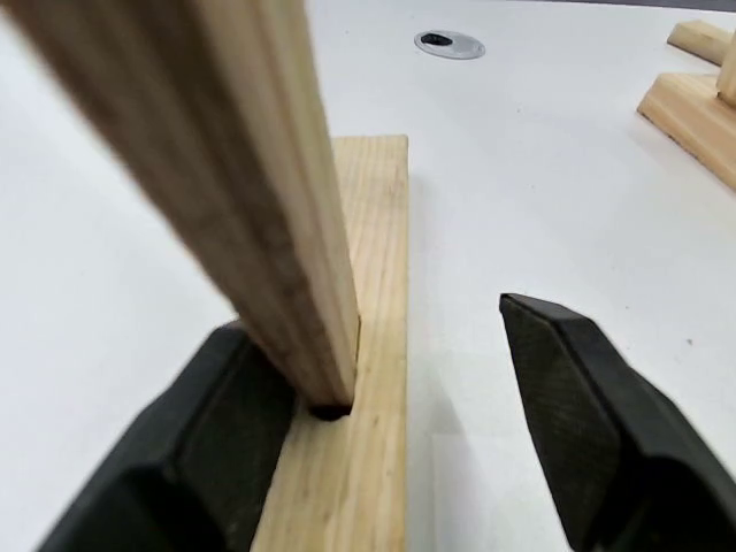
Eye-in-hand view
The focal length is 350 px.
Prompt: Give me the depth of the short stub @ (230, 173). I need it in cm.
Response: Depth: 3.4 centimetres.

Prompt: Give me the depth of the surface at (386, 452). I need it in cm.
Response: Depth: 7.5 centimetres.

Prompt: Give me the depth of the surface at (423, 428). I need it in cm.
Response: Depth: 10.4 centimetres.

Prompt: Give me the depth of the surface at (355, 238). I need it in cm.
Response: Depth: 11.7 centimetres.

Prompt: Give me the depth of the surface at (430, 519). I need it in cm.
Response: Depth: 9.0 centimetres.

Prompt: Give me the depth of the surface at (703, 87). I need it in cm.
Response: Depth: 22.8 centimetres.

